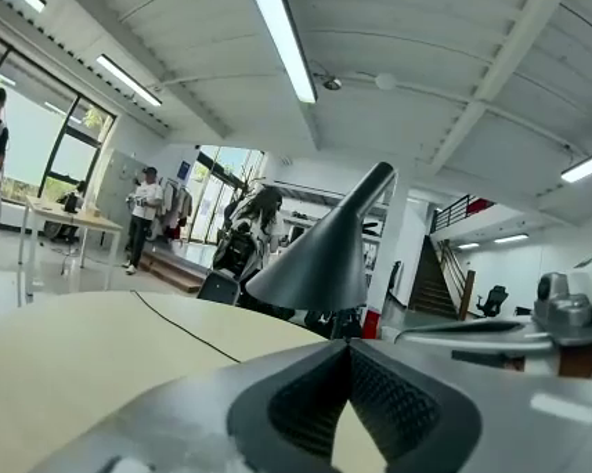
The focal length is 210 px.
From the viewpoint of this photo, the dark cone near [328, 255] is 0.22 metres away.
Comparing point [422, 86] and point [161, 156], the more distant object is point [161, 156].
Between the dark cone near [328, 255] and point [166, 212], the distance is 4.56 metres.
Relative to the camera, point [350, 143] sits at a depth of 2.56 metres.
